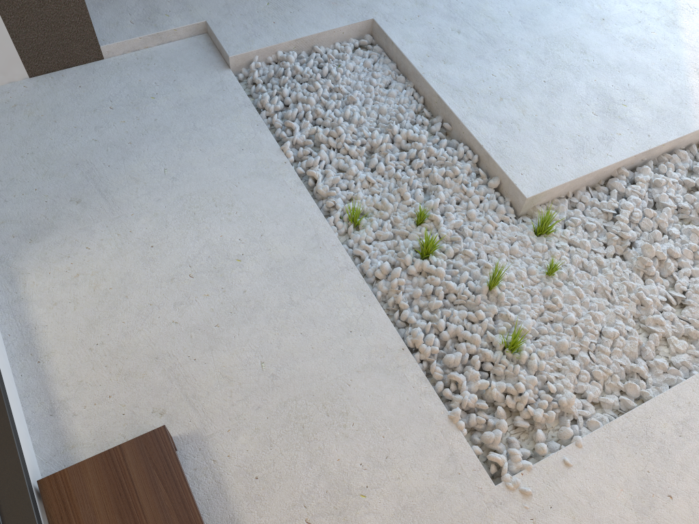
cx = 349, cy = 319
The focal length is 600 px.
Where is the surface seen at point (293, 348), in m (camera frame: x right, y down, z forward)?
(-0.18, 0.10, 1.95)

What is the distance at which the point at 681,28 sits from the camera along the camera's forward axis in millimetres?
2873

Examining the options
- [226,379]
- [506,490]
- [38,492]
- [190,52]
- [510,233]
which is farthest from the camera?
[190,52]

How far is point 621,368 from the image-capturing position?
2.01 meters

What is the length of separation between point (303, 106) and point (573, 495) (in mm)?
1801

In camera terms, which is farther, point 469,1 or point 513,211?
point 469,1

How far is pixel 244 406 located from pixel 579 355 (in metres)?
1.12

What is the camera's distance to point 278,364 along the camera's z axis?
1916 millimetres

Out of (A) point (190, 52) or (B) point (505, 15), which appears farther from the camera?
(B) point (505, 15)

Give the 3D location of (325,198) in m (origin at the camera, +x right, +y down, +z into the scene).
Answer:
(-0.09, -0.47, 2.33)

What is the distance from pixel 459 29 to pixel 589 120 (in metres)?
0.75

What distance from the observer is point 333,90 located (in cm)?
261

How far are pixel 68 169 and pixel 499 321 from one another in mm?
1683

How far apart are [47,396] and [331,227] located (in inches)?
43.4

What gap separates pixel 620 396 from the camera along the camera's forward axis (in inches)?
77.4

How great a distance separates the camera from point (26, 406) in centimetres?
179

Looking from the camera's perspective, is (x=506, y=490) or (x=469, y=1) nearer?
(x=506, y=490)

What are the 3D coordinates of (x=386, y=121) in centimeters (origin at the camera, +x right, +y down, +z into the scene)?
(16, -83, 254)

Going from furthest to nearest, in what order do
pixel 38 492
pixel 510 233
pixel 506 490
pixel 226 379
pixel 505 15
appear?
pixel 505 15, pixel 510 233, pixel 226 379, pixel 506 490, pixel 38 492

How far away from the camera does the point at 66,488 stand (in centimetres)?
158

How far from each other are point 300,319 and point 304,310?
0.04 m

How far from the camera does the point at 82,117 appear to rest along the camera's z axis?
95.0 inches

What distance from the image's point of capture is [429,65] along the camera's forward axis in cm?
262
